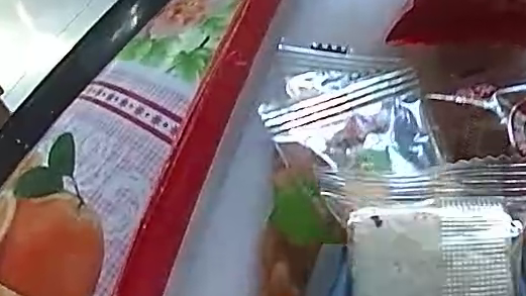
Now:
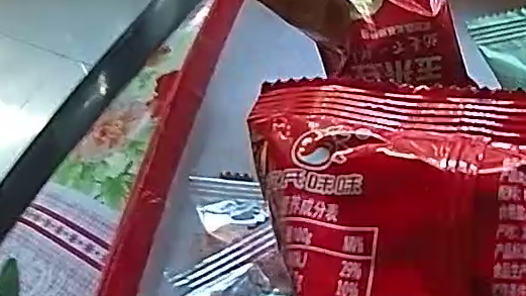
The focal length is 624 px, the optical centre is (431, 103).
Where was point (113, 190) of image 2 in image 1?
[187, 64]
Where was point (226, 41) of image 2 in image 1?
out of view
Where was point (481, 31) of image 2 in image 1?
out of view
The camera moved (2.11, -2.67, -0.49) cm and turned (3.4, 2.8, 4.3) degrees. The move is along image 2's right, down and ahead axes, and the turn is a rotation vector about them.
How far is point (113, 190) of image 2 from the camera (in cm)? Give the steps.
In image 1: (187, 64)
Lens distortion: too large to triangulate
Depth by eye ≈ 20.7 cm
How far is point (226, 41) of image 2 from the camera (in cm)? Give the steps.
In image 1: out of view, so can't triangulate
Depth by eye ≈ 22.3 cm
